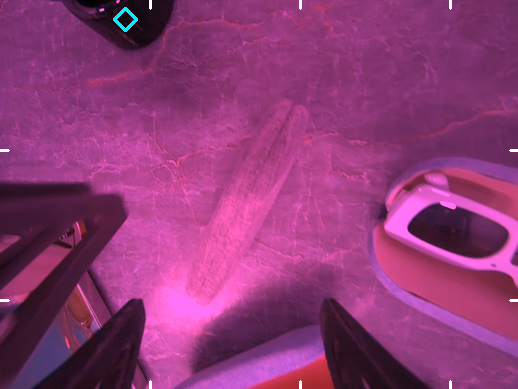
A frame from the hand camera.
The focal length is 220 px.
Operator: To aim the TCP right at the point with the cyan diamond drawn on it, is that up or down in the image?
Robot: up
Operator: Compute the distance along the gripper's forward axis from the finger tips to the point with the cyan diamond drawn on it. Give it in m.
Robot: 0.154m
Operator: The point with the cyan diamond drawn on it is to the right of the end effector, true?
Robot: no
